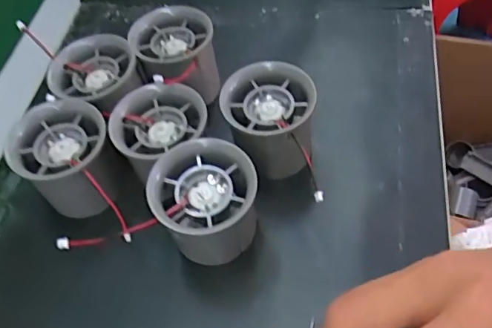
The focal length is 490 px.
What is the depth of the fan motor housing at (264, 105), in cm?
31.0
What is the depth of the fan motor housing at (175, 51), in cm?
34.9
